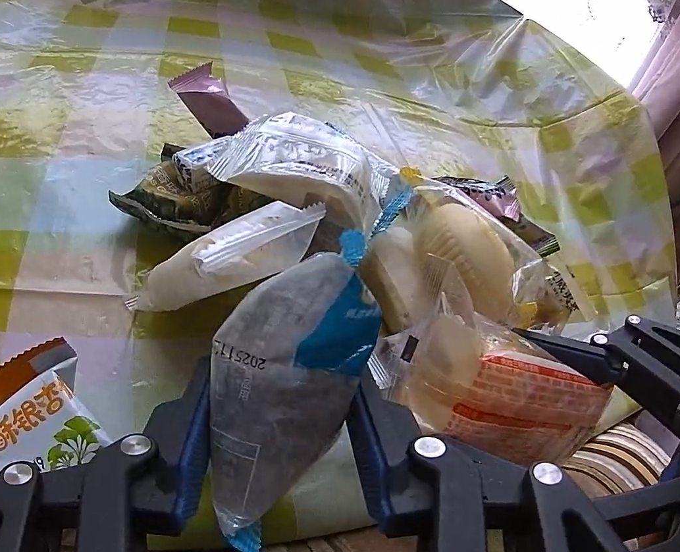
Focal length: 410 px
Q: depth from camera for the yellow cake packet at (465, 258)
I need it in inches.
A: 7.7 inches.
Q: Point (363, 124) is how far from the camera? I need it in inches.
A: 13.0 inches.
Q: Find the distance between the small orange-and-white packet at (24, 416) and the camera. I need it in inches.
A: 3.5 inches.
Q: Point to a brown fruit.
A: Not in frame.
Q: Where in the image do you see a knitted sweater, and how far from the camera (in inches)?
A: Not found.
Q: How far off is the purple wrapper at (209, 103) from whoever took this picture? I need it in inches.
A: 7.9 inches.
